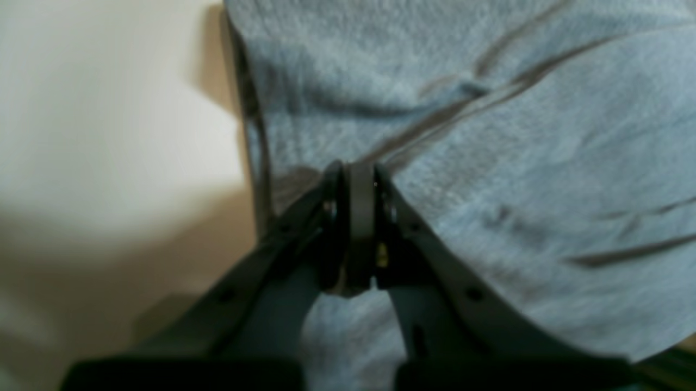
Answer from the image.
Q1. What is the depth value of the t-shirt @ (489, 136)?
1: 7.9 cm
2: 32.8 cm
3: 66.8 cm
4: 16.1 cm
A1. 4

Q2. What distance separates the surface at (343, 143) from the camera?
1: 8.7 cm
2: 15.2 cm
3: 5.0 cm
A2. 2

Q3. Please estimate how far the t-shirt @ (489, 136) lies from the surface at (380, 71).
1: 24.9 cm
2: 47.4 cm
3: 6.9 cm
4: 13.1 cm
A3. 3

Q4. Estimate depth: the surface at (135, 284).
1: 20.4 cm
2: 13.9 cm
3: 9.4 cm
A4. 2

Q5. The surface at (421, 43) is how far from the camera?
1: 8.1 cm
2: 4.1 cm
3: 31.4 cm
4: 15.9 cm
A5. 4

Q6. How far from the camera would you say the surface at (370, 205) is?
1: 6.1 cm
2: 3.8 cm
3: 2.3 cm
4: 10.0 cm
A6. 4

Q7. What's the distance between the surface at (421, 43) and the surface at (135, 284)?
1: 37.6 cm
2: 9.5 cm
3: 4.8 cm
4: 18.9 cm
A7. 4

